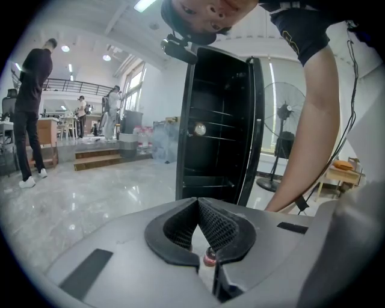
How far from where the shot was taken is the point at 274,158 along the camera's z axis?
52.77 inches

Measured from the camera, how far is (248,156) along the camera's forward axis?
481 mm

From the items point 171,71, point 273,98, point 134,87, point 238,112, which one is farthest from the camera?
point 134,87

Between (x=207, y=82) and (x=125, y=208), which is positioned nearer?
(x=125, y=208)

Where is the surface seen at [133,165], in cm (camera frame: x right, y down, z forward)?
(-109.3, 22.7, 142.8)

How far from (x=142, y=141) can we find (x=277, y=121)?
298.0 centimetres

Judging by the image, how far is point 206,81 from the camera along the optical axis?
2.182ft

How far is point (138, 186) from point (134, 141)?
1.18m

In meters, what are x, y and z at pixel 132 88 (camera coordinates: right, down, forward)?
(-2.799, -2.880, 3.117)

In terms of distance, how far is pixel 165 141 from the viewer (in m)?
1.85

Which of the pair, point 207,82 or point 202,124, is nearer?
point 202,124

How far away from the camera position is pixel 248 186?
1.560ft

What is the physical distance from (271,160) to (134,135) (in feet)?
8.78

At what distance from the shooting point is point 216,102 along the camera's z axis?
71.4 centimetres

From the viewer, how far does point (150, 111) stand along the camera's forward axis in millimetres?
2668

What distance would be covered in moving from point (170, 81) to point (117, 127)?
2.78 meters

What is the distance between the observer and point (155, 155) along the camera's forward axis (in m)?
2.00

